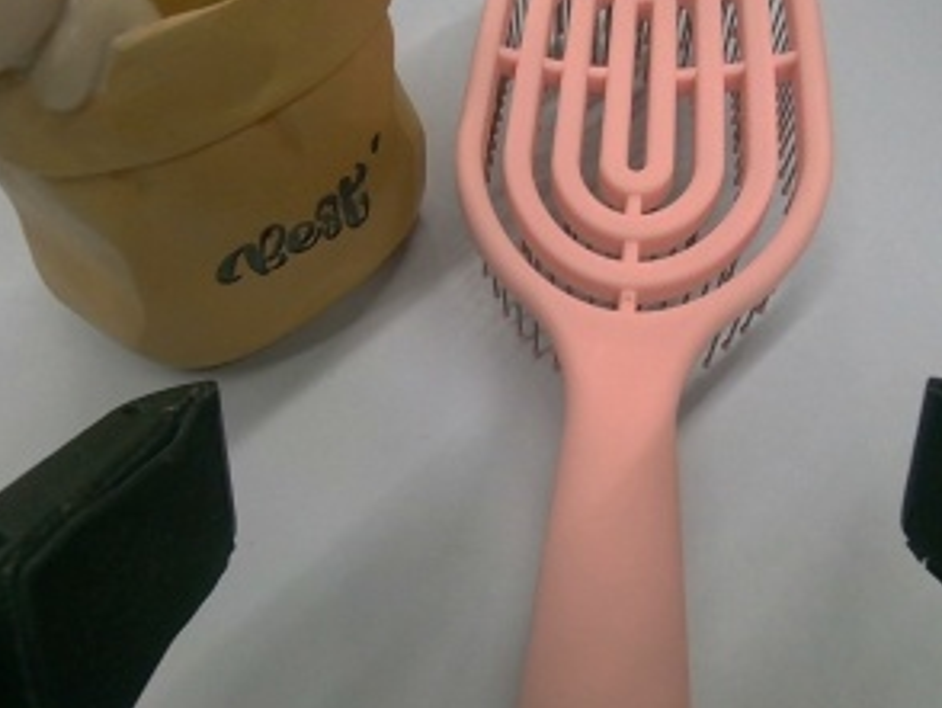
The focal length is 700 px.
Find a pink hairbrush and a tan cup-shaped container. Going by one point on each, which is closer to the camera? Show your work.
Pink hairbrush: at (684, 200), depth ≈ 13.5 cm
Tan cup-shaped container: at (216, 193), depth ≈ 11.2 cm
Comparison: 11.2 < 13.5
Closer to the camera: tan cup-shaped container
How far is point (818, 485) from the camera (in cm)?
14.2
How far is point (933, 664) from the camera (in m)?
0.127
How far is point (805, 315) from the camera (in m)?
0.160
